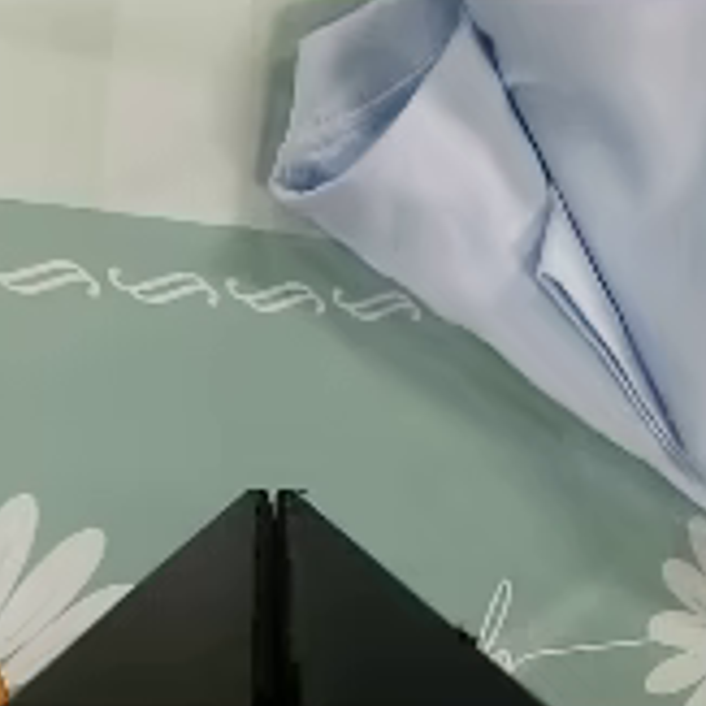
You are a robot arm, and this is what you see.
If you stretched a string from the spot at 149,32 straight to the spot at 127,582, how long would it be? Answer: I'd say 0.148 metres.
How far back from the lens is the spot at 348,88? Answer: Close to 0.309 metres.
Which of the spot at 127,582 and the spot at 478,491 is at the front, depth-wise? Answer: The spot at 127,582 is nearer.
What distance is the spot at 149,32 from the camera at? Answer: The depth is 0.275 metres.
